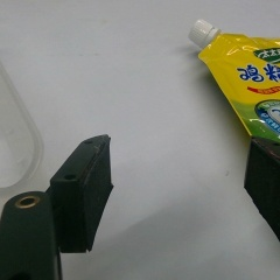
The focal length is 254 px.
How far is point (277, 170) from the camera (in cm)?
8.0
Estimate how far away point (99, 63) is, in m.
0.216
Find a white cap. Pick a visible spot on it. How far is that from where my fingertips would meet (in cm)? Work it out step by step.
Where the fingertips would meet: at (175, 157), depth ≈ 11.4 cm
White cap: at (201, 32), depth ≈ 21.8 cm
Forward = object depth − fingertip depth = 21.8 − 11.4 = 10.4 cm
Right of the fingertips ≈ 3.1 cm
Down from the fingertips ≈ -10.1 cm
Distance = √(forward² + right² + down²) = √(10.4² + 3.1² + (-10.1)²) = 14.8 cm
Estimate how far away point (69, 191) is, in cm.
6.9
